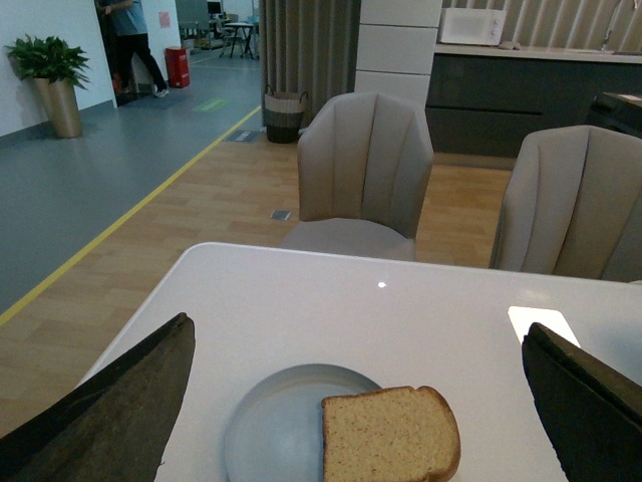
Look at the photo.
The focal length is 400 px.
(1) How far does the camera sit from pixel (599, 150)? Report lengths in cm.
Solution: 103 centimetres
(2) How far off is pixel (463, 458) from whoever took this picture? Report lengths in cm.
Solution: 43 centimetres
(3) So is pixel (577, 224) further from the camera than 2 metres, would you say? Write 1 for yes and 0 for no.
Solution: 0
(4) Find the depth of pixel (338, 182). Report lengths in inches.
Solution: 50 inches
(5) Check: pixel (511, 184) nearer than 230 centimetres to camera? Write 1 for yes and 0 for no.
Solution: 1
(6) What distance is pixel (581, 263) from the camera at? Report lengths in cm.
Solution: 114 centimetres
